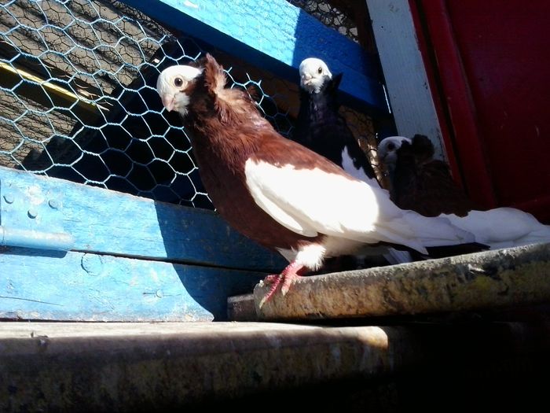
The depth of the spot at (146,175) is 1118 mm.
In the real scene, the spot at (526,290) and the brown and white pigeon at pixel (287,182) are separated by 279 mm, point to point.
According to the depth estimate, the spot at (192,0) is 810 mm from the camera.
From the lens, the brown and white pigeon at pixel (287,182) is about 753 mm away.
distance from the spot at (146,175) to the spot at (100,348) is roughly 681 mm
